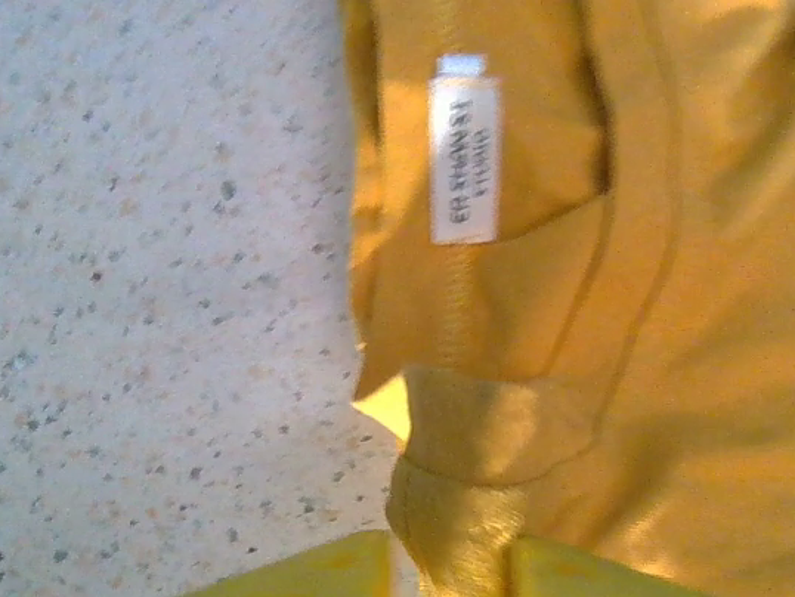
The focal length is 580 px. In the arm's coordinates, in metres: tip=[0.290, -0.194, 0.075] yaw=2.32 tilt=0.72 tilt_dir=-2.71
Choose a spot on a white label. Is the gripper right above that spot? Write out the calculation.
White label: at (463, 154)
Spot straight below the gripper: (451, 565)
Error right in the image ≈ 0.010 m
Error up in the image ≈ 0.090 m
Image right, in the arm's axes = (cos(yaw), sin(yaw)) = (cos(2.32), sin(2.32)) = (-0.681, 0.732)
Image up, in the arm's axes = (-sin(yaw), cos(yaw)) = (-0.732, -0.681)
Move = error right * image right + error up * image up = 0.010 * (-0.681, 0.732) + 0.090 * (-0.732, -0.681) = (-0.073, -0.054) m
Target = tip + move = (0.290, -0.194) + (-0.073, -0.054) = (0.217, -0.248) m
Length of the move = sqrt((-0.073)^2 + (-0.054)^2) = 0.091 m
Lined up (within 0.02 m)? 0.091 >= 0.02, so no
